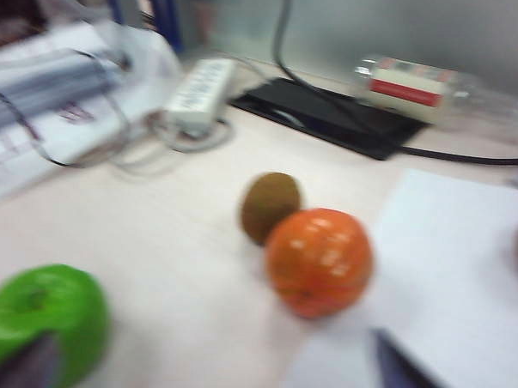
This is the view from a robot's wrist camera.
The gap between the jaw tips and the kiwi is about 24.1 centimetres.
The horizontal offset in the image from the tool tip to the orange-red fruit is 5.0 centimetres right.
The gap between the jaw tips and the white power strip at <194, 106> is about 42.8 centimetres.
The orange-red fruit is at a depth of 24.8 centimetres.
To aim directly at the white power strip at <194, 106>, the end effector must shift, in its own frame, down.
